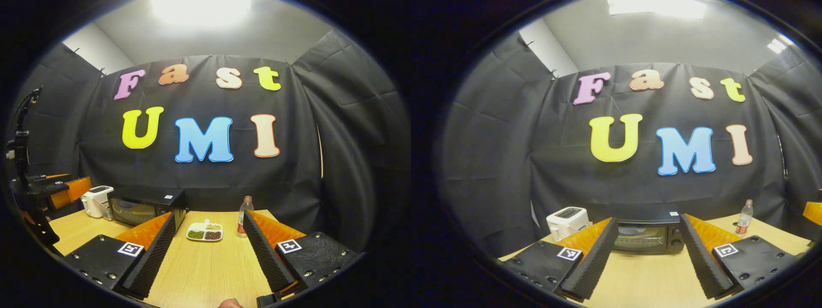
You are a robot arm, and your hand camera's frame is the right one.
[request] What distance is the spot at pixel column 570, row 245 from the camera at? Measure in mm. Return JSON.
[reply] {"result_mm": 82}
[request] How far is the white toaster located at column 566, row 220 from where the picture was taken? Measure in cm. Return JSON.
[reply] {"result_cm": 49.8}
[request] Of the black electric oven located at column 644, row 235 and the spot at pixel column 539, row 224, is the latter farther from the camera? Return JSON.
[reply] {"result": true}
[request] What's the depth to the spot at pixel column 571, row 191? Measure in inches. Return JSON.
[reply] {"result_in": 35.1}
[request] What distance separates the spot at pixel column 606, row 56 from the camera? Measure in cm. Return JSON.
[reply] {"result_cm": 178.6}
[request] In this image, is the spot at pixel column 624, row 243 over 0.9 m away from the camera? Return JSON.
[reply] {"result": false}
